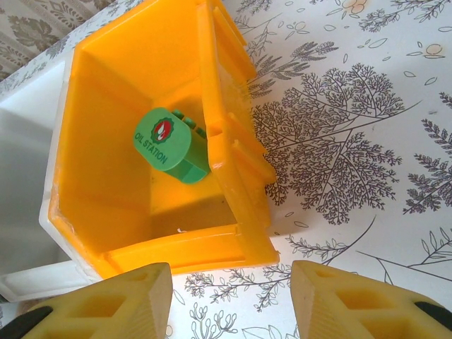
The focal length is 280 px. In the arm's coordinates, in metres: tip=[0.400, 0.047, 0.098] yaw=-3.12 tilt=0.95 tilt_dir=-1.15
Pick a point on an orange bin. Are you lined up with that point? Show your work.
Orange bin: pixel (233, 141)
Where the gripper would land if lowered straight down: (299, 278)
Gap right in the image ≈ -0.004 m
Gap up in the image ≈ 0.058 m
Image right, in the arm's axes = (cos(yaw), sin(yaw)) = (cos(-3.12), sin(-3.12)) = (-1.000, -0.022)
Image up, in the arm's axes = (-sin(yaw), cos(yaw)) = (0.022, -1.000)
Move = gap right × image right + gap up × image up = -0.004 × (-1.000, -0.022) + 0.058 × (0.022, -1.000) = (0.005, -0.058) m
New position = tip + move = (0.400, 0.047) + (0.005, -0.058) = (0.405, -0.011) m
Distance to move = √(0.005² + (-0.058)²) = 0.058 m
Lined up (within 0.02 m)? 0.058 ≥ 0.02, so no
